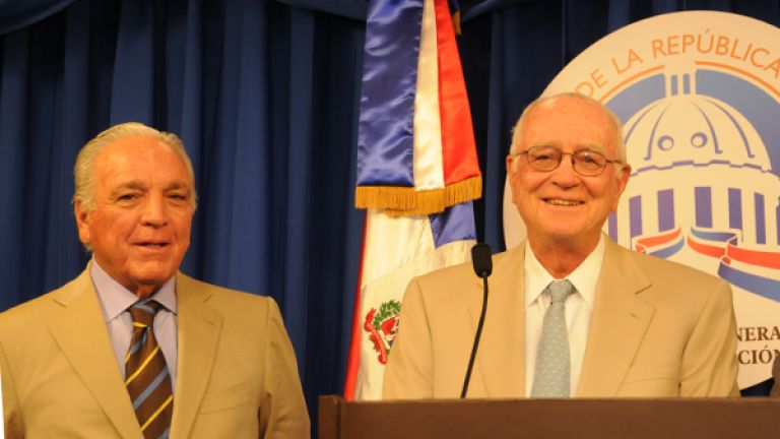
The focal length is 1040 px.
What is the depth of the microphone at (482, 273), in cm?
202.1
